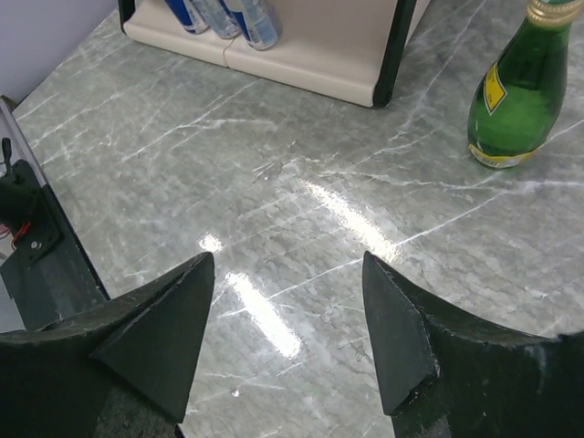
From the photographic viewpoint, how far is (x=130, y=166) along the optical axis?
1.731 feet

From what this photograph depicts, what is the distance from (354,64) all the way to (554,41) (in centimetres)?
23.4

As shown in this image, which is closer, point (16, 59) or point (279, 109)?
point (279, 109)

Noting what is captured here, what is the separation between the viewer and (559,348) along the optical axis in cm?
3.9

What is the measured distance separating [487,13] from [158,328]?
50.0 cm

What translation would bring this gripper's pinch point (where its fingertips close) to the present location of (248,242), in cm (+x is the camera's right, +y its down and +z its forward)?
(-5.4, 1.1, 27.7)

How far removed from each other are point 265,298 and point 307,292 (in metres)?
0.049

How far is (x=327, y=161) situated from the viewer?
42.7 centimetres

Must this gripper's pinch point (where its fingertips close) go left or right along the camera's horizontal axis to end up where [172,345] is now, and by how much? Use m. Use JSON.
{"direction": "left", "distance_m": 0.031}

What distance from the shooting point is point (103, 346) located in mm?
68

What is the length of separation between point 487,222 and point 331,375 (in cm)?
21.5

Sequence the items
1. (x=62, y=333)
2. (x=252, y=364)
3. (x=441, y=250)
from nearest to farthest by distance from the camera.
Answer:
1. (x=62, y=333)
2. (x=441, y=250)
3. (x=252, y=364)

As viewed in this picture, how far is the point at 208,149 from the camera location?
1.609 ft

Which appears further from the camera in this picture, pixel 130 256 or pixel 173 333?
pixel 130 256

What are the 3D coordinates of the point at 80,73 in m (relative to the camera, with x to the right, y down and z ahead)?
(-0.394, -0.259, 0.642)

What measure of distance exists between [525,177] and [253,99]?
34.2 centimetres

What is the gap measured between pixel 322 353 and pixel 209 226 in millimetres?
205

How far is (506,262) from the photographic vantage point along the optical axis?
0.334m

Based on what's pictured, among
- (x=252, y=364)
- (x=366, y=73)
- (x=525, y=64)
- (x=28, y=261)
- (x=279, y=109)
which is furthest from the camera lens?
(x=28, y=261)

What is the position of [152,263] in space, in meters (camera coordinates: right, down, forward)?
(-0.188, 0.060, 0.461)

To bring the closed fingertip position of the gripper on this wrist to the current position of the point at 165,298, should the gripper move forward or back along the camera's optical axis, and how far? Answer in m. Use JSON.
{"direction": "back", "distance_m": 0.052}

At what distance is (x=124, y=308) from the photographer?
87 mm

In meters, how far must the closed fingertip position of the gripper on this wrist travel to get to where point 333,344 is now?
0.241

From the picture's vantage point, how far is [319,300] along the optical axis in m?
0.378

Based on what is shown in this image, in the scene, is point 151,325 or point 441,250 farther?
point 441,250

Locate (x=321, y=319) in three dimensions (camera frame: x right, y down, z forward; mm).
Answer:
(24, 106, 371)

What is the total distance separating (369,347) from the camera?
1.145 ft
